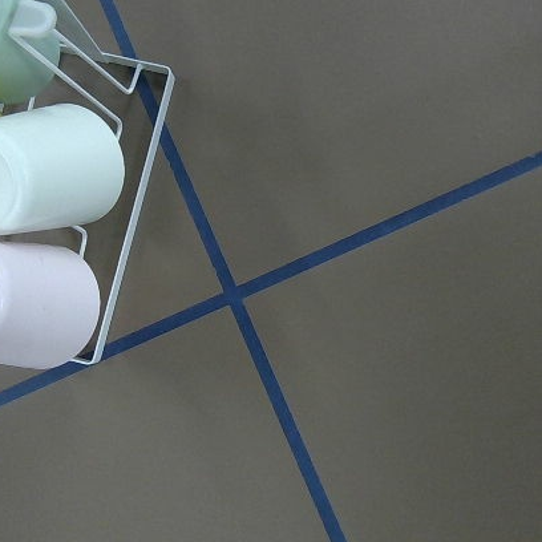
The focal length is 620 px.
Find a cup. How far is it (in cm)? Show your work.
Position in the image: (43, 168)
Endpoints: (20, 114), (42, 229)
Apparent size = √((42 - 20)² + (229 - 114)²) = 117 px
Real size ≈ 6.2 cm
Depth = focal length × real size / apparent size = 620 × 6.2 / 117 = 32.9 cm
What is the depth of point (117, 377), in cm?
45.1
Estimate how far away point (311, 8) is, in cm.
46.9
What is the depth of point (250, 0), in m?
0.475
